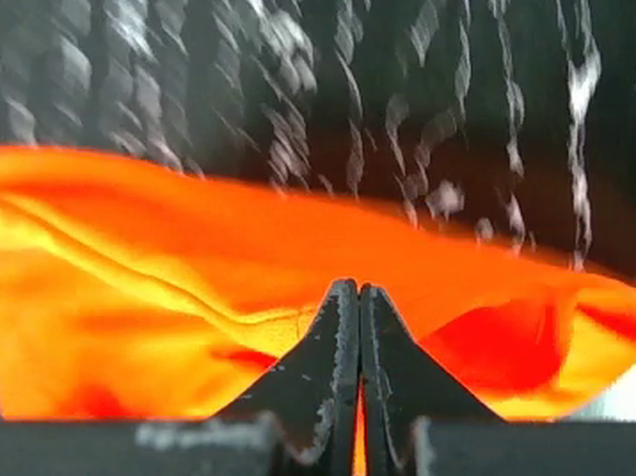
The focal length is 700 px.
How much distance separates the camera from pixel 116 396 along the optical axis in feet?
1.789

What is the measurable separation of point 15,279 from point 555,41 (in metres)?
0.434

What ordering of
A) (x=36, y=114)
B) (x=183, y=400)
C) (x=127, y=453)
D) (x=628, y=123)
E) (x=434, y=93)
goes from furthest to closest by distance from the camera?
(x=36, y=114)
(x=183, y=400)
(x=434, y=93)
(x=628, y=123)
(x=127, y=453)

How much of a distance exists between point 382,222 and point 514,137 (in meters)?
0.096

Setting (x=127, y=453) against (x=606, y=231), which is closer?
(x=127, y=453)

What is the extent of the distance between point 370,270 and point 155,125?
8.20 inches

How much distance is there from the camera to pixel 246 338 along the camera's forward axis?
47.7 cm

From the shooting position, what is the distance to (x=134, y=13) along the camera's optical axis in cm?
51.3

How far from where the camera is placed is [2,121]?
0.586m

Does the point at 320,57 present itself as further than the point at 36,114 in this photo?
No

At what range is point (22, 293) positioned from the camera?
566 millimetres

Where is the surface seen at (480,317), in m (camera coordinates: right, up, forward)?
(0.093, -0.045, 0.392)

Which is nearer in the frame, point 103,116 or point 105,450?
point 105,450

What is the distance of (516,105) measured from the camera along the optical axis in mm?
400

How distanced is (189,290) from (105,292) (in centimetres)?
9.9

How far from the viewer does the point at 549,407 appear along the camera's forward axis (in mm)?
391

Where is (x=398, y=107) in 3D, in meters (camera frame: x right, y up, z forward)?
(0.051, 0.082, 0.433)

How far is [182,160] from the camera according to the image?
0.512 metres

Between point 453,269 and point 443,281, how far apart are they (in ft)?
0.034

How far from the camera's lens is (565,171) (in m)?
0.393

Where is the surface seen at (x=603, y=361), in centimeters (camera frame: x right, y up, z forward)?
(15.9, -6.9, 37.8)

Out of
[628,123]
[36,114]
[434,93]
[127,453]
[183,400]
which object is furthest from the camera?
[36,114]

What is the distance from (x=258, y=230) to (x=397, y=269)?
100 millimetres
